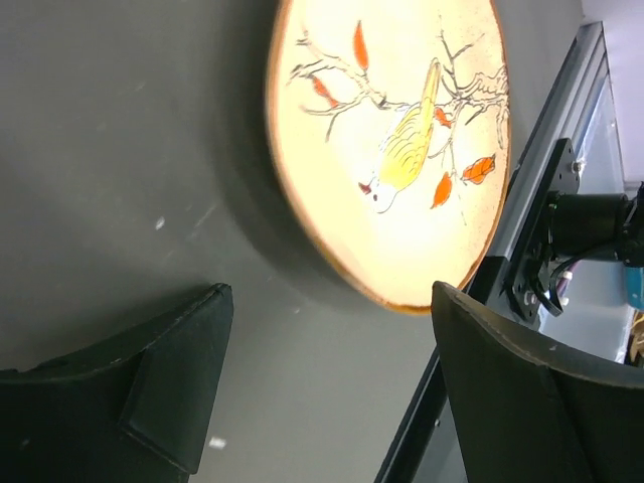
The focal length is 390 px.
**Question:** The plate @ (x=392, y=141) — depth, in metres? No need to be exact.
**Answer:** 0.20 m

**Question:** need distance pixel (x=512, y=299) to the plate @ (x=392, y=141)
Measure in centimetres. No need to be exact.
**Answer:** 22 cm

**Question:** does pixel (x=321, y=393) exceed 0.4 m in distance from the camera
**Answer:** No

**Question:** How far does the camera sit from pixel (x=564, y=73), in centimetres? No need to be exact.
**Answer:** 42 cm

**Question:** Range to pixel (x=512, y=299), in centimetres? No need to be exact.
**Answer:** 34 cm

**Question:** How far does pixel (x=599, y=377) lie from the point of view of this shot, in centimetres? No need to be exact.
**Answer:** 6 cm

